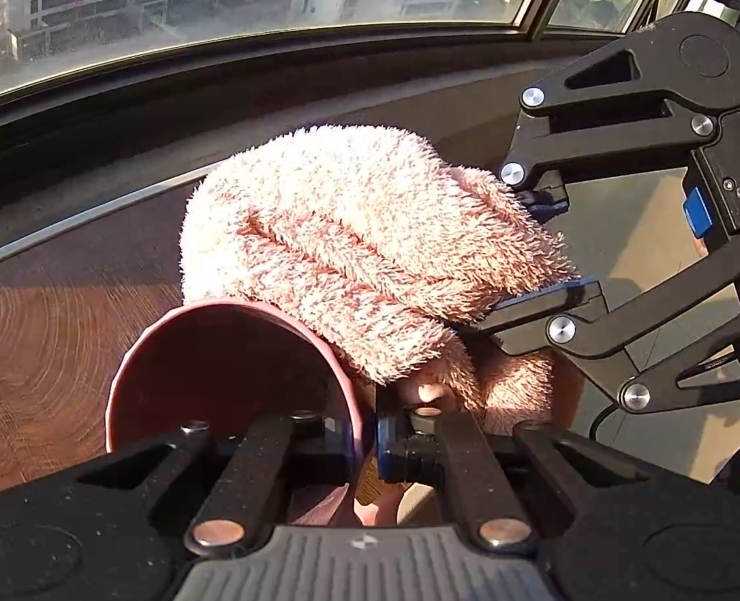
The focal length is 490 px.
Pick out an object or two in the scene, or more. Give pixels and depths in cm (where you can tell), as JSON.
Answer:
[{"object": "dark window ledge", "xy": [42, 143]}, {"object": "fluffy pink cloth", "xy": [362, 254]}, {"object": "dusky pink cup", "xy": [218, 359]}, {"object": "wood-grain tray table", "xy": [10, 333], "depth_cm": 22.9}]

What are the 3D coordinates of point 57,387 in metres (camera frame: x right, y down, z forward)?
(-0.168, 0.050, 0.223)

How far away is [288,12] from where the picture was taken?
0.476 meters

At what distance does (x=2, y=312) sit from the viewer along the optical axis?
234mm

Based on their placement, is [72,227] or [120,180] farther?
[120,180]

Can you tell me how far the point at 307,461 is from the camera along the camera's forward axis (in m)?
0.103

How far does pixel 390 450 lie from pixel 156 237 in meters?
0.260

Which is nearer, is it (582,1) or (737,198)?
(737,198)

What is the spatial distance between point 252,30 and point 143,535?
20.61 inches

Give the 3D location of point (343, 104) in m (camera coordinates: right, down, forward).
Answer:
(-0.030, -0.225, 0.533)

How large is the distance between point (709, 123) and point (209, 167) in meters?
0.348

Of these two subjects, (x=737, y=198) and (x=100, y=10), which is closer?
(x=737, y=198)

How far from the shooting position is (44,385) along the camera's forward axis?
8.68 inches

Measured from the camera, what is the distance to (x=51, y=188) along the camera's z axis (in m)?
0.315

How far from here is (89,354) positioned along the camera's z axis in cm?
24.1

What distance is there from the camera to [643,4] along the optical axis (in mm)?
1582

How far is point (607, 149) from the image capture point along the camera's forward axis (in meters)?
0.152

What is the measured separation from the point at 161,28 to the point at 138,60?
0.039 m
